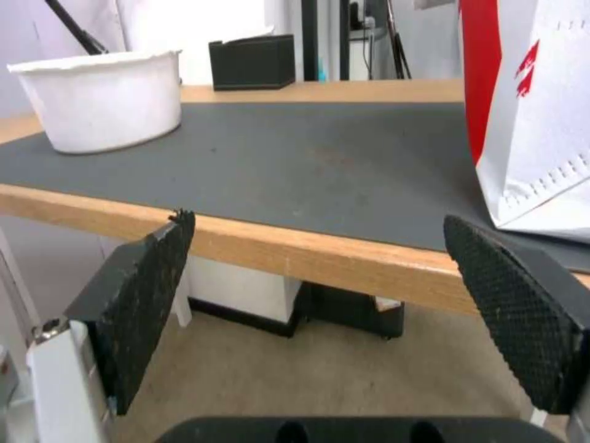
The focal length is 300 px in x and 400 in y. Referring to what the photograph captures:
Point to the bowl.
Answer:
[101,98]

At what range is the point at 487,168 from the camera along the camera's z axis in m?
0.224

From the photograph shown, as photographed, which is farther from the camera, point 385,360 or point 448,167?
point 385,360

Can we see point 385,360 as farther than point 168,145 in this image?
Yes

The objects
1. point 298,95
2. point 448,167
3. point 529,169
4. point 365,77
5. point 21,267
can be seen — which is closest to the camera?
point 529,169

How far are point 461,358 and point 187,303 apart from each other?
1.136 meters

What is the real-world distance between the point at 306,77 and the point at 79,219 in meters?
0.804

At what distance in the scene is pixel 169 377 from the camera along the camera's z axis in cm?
114.5

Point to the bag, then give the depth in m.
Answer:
(529, 117), 0.196 m

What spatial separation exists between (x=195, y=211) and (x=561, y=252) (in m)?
0.289

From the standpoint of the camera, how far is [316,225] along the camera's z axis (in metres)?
0.255

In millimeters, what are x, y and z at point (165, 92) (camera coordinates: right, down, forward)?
(-202, -147, 455)

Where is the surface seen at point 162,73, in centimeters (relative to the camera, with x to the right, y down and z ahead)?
(-20.0, -16.4, 44.2)

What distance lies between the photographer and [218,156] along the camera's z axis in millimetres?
390

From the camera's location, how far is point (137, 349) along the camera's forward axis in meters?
0.085

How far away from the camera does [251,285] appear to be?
1259mm

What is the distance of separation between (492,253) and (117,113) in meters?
0.465

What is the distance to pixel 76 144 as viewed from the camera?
16.95 inches

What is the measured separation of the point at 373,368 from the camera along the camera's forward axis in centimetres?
108.0
